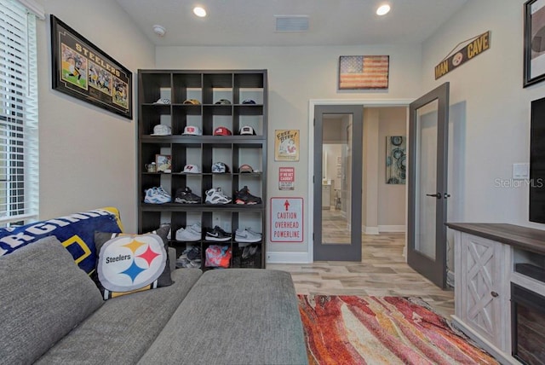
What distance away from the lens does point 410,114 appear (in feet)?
9.34

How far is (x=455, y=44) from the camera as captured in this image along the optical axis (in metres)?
2.39

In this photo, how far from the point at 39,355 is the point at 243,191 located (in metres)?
2.00

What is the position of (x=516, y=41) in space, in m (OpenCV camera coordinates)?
(1.84, -1.06, 1.74)

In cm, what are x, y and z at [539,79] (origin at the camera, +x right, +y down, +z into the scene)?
(179, -69, 154)

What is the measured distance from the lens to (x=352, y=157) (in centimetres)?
297

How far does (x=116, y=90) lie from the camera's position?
7.23 feet

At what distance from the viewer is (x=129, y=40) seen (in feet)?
7.97

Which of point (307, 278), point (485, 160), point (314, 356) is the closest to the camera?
point (314, 356)

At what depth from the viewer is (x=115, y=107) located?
220cm

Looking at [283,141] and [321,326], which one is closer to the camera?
[321,326]

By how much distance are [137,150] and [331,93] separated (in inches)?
95.8

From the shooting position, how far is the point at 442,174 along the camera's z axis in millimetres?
2242

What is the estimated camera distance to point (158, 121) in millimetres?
2855

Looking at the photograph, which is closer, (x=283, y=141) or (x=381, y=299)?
(x=381, y=299)

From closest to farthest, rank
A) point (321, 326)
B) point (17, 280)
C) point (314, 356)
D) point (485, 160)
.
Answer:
point (17, 280) < point (314, 356) < point (321, 326) < point (485, 160)

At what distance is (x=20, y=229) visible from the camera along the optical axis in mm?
1162

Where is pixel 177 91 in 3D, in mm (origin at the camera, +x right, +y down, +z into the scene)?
(-1098, -1049, 2664)

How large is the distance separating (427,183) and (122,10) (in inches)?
147

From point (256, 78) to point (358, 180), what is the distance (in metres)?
1.77

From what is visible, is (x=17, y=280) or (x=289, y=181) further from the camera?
(x=289, y=181)

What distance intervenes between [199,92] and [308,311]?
8.91ft

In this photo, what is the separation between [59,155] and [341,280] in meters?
2.70
